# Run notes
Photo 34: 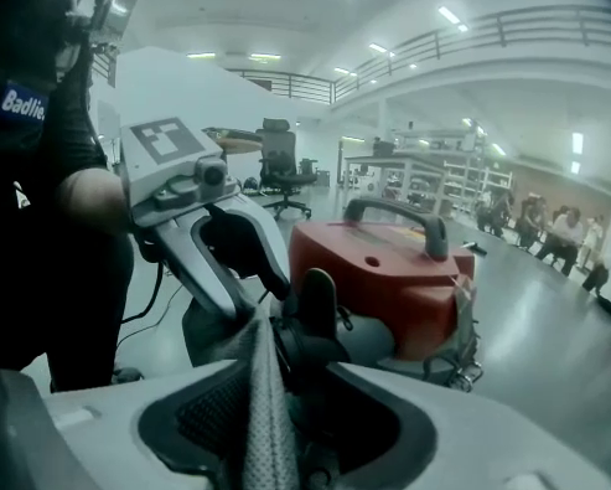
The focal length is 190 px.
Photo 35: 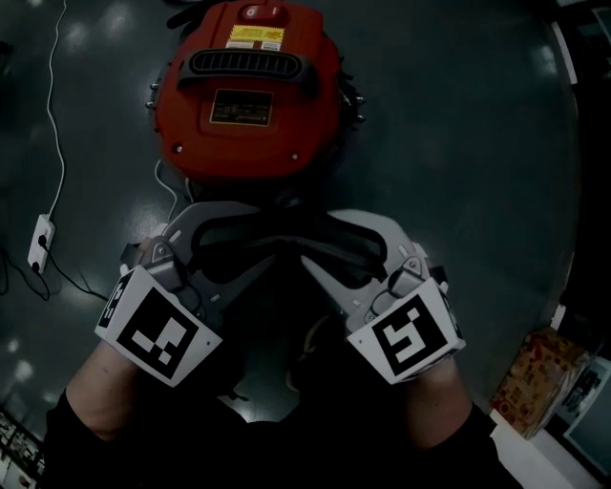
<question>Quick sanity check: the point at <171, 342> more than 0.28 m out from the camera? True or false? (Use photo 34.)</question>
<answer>true</answer>
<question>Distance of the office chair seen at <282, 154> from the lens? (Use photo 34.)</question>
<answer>about 2.29 m</answer>
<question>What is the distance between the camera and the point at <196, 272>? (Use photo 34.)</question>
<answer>about 0.12 m</answer>
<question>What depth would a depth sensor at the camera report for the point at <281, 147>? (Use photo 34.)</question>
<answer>about 2.28 m</answer>
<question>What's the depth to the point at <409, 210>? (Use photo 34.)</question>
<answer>about 0.19 m</answer>
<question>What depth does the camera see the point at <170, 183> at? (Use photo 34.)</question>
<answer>about 0.13 m</answer>
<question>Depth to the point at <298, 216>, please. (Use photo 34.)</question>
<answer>about 2.30 m</answer>
